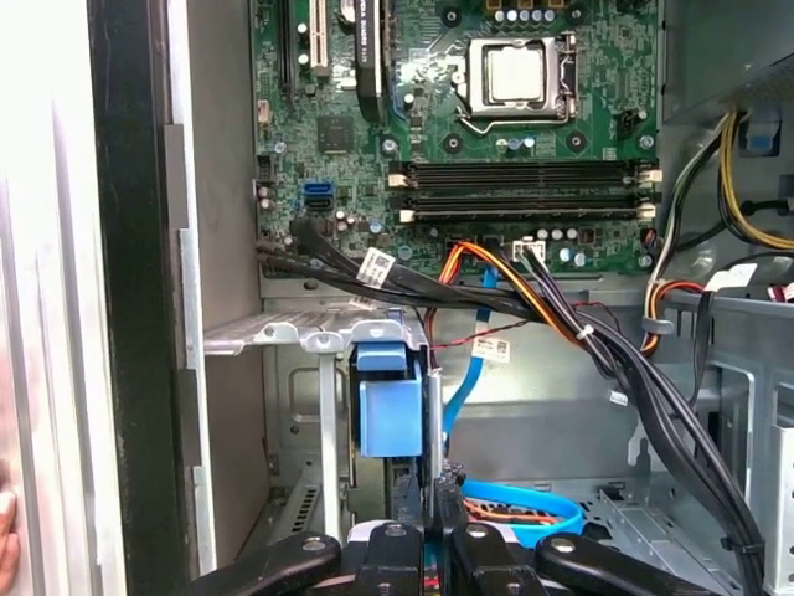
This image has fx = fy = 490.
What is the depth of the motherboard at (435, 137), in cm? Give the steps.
Physical size ≈ 24.2 cm
Edge pixels: (256, 137), (655, 137)
Size in the image = 655 - 256 = 399 px
Depth = focal length × physical size / size in the image = 490 × 24.2 / 399 = 29.7 cm
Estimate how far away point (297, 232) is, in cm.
25.9
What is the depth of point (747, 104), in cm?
27.1
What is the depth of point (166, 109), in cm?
14.8
